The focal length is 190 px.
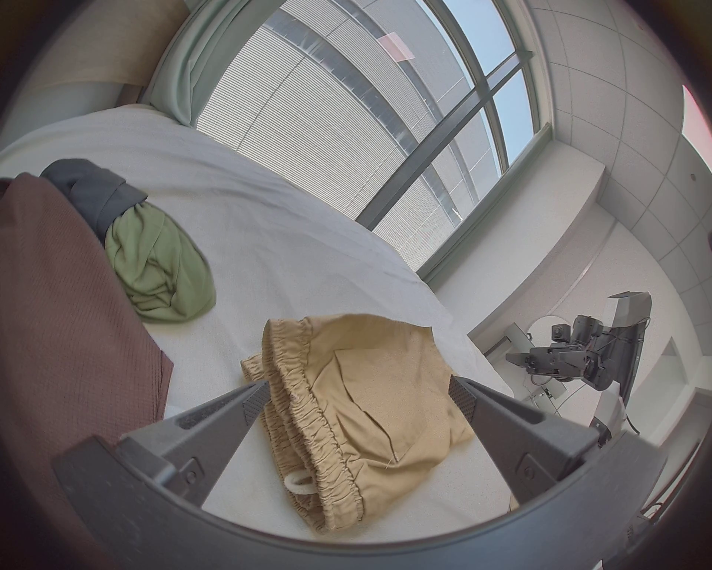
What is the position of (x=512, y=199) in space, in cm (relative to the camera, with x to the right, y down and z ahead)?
(174.3, -96.0, 165.2)

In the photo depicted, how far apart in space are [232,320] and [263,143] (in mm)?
1105

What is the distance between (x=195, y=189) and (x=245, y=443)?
0.400 meters

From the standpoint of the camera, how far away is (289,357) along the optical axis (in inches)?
4.94

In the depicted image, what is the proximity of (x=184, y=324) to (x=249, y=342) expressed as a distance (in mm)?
65

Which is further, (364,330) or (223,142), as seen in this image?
(223,142)

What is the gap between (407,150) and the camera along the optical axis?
1273mm

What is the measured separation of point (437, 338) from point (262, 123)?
1.269 m

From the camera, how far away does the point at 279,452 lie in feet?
0.353

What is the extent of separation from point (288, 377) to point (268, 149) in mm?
1191

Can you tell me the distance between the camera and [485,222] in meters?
1.830

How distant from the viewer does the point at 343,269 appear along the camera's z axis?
1.583 ft

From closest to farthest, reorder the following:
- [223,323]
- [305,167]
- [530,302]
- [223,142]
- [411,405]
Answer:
1. [223,323]
2. [411,405]
3. [223,142]
4. [305,167]
5. [530,302]

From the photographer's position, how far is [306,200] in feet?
2.704

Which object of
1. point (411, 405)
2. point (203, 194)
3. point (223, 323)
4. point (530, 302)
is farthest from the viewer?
point (530, 302)

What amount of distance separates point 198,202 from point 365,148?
1229mm

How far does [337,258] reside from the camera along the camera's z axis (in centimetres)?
50.8

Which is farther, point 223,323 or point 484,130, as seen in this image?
point 484,130

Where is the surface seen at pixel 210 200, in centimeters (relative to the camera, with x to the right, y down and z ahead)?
(-26.7, -15.6, 28.4)

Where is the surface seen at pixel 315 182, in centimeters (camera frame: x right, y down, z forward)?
(-26.5, -68.0, 115.8)

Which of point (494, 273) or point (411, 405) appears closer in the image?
point (411, 405)

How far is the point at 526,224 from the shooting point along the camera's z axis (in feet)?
5.060

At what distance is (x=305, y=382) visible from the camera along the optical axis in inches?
5.21
